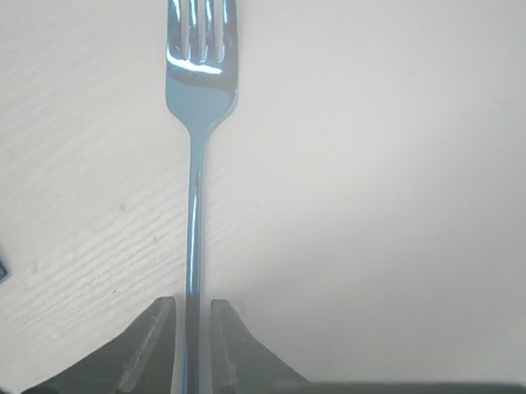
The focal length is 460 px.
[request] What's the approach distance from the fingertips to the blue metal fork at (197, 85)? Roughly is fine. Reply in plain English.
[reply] 5 centimeters or so.
